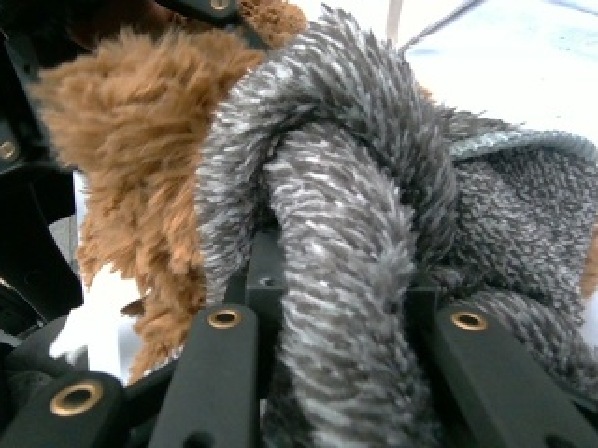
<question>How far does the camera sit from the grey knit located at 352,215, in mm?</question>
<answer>77</answer>
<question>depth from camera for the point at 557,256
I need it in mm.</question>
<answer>102</answer>
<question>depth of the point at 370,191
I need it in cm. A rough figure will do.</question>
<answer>8</answer>
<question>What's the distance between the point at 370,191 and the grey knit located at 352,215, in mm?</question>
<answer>6</answer>
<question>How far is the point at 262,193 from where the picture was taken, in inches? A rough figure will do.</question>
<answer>4</answer>
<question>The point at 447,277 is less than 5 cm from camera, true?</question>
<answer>no</answer>
